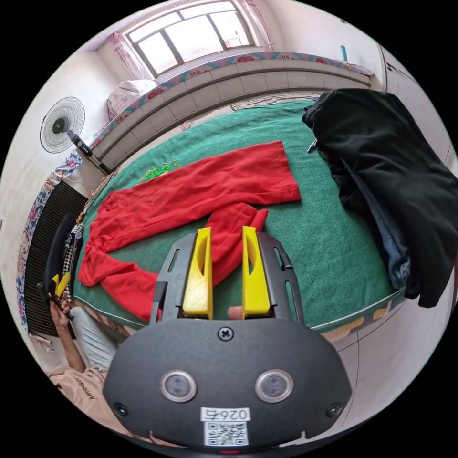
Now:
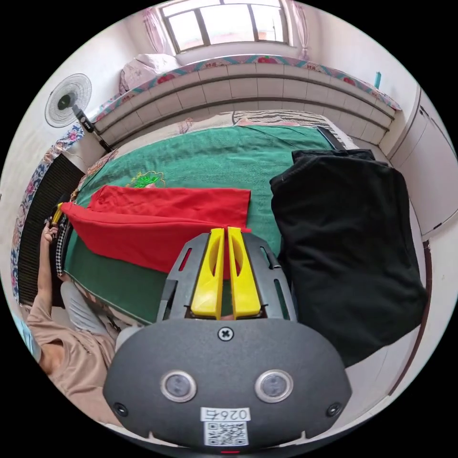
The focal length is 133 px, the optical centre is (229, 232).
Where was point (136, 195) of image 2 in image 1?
[148, 187]
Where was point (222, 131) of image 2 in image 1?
[227, 115]
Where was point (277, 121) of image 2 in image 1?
[275, 102]
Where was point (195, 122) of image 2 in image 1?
[195, 120]
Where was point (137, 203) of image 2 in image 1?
[150, 194]
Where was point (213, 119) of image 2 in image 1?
[212, 114]
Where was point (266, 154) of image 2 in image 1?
[280, 121]
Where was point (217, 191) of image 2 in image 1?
[246, 149]
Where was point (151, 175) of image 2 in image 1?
[163, 166]
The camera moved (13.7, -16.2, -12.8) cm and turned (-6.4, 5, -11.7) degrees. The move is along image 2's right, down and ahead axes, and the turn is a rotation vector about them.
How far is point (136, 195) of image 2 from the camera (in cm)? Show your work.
In image 1: (148, 187)
Lens distortion: too large to triangulate
Estimated depth: about 64.1 cm
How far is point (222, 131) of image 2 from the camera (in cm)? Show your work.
In image 1: (227, 115)
Lens distortion: too large to triangulate
Estimated depth: about 69.7 cm
